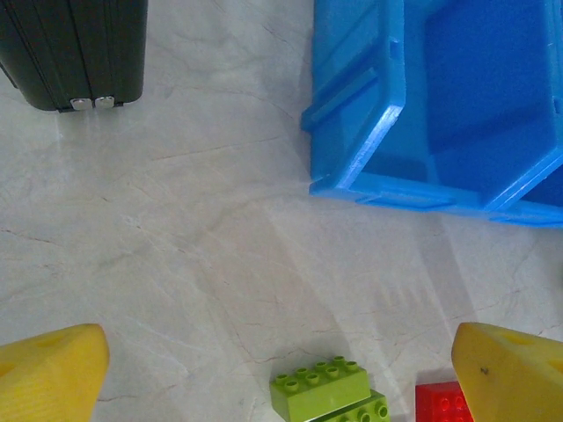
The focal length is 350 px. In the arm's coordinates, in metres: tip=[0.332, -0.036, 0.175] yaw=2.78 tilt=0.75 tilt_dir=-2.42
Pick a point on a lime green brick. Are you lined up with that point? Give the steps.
Lime green brick: at (308, 395)
Spot straight below the gripper: (185, 305)
Offset right in the image ≈ 0.076 m
Offset up in the image ≈ -0.058 m
Image right, in the arm's axes = (cos(yaw), sin(yaw)) = (cos(2.78), sin(2.78)) = (-0.935, 0.354)
Image up, in the arm's axes = (-sin(yaw), cos(yaw)) = (-0.354, -0.935)
Move = offset right × image right + offset up × image up = 0.076 × (-0.935, 0.354) + (-0.058) × (-0.354, -0.935) = (-0.051, 0.081) m
Target = tip + move = (0.332, -0.036) + (-0.051, 0.081) = (0.281, 0.045) m
Distance to move = √((-0.051)² + 0.081²) = 0.096 m
Lined up (within 0.02 m)? 0.096 ≥ 0.02, so no
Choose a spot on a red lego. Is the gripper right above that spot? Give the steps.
Red lego: at (441, 402)
Spot straight below the gripper: (185, 305)
Offset right in the image ≈ 0.205 m
Offset up in the image ≈ -0.084 m
Image right, in the arm's axes = (cos(yaw), sin(yaw)) = (cos(2.78), sin(2.78)) = (-0.935, 0.354)
Image up, in the arm's axes = (-sin(yaw), cos(yaw)) = (-0.354, -0.935)
Move = offset right × image right + offset up × image up = 0.205 × (-0.935, 0.354) + (-0.084) × (-0.354, -0.935) = (-0.162, 0.151) m
Target = tip + move = (0.332, -0.036) + (-0.162, 0.151) = (0.170, 0.115) m
Distance to move = √((-0.162)² + 0.151²) = 0.221 m
Lined up (within 0.02 m)? 0.221 ≥ 0.02, so no
